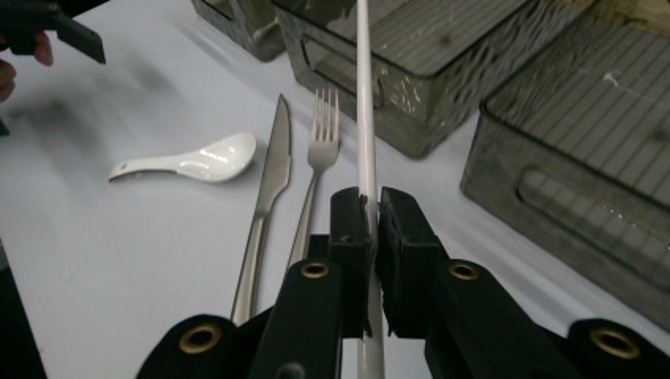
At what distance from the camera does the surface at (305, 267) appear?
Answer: Approximately 7 centimetres.
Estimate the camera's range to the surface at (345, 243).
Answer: Approximately 7 centimetres.
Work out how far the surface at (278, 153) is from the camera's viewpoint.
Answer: Approximately 27 centimetres.
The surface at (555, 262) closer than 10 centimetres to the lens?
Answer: No.
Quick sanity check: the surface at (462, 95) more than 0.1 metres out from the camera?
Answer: Yes.
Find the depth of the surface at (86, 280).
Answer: Approximately 24 centimetres.
